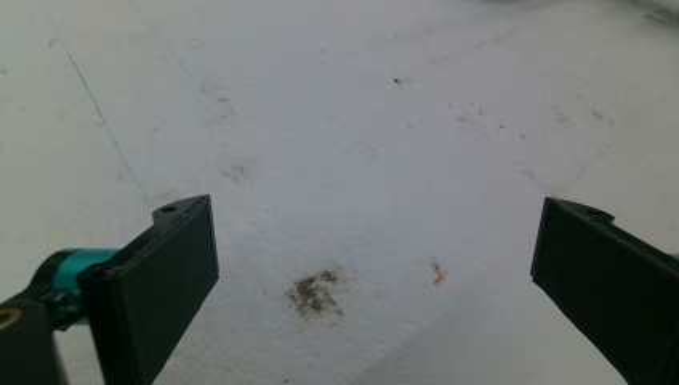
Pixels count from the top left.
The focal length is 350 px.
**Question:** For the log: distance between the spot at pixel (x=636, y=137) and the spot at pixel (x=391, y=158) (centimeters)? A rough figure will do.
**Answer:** It's about 18 centimetres.

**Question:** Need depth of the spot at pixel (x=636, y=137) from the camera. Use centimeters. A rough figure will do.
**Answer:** It's 24 centimetres away.

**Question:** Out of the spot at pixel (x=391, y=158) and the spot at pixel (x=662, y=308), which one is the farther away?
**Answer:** The spot at pixel (x=391, y=158).

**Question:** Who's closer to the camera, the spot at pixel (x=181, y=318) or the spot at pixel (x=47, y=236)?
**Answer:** The spot at pixel (x=181, y=318) sits closer.

